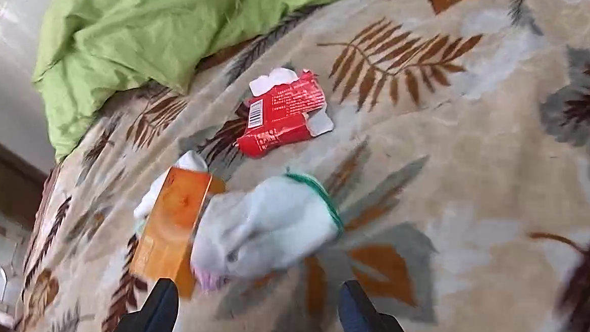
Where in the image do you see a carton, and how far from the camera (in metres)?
(175, 229), 0.238 m
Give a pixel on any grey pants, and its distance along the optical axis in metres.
not found
